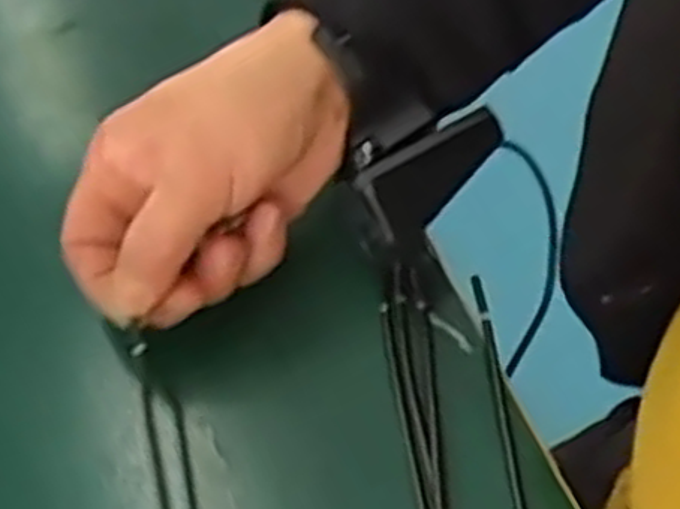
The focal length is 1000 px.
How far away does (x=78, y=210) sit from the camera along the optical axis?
34.6cm

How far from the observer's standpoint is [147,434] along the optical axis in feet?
1.164

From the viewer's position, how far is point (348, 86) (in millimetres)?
339

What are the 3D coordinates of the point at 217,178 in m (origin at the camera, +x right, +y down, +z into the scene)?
(-0.039, -0.024, 0.322)

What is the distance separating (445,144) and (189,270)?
102 millimetres

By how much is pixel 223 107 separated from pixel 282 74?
0.022 m

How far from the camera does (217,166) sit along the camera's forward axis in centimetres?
32.2

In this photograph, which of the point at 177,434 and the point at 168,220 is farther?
the point at 177,434

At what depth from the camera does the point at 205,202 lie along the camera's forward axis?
1.058 ft

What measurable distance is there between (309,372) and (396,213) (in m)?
0.069

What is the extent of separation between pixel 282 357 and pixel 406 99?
0.104 m

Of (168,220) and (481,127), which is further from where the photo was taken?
(481,127)

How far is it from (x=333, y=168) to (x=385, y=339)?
0.066 meters

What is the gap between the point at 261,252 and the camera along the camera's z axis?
353 millimetres

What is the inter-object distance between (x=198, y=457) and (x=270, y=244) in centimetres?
7.8

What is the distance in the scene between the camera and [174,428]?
0.355 m

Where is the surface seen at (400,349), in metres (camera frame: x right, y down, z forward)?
(0.022, 0.034, 0.365)

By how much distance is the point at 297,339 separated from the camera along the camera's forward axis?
372 millimetres

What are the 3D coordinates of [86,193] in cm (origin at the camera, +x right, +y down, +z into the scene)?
(-8.8, -2.1, 34.3)

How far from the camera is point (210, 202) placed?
32.3 cm
